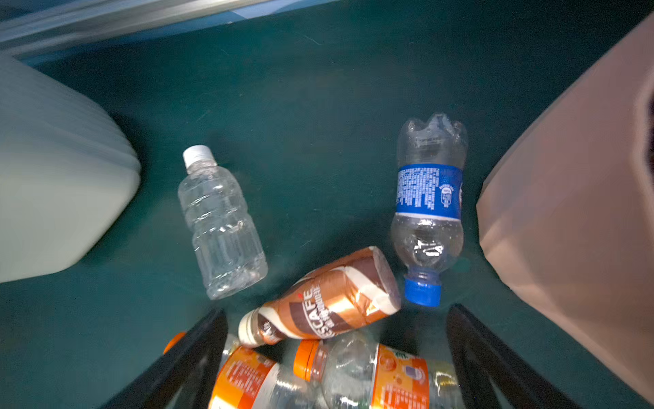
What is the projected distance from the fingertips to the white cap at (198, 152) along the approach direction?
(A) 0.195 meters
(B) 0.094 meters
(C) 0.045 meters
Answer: A
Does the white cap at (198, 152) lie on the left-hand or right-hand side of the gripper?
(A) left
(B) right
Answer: A
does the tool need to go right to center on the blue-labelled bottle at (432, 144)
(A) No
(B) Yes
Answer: B
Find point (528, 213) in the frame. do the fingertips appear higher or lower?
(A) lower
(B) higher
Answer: A
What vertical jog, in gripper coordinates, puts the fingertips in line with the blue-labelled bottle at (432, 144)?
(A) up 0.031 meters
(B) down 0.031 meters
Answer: A
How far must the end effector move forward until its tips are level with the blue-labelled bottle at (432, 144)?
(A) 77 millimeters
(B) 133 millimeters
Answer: B
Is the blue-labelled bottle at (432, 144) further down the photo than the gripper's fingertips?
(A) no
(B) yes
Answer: A
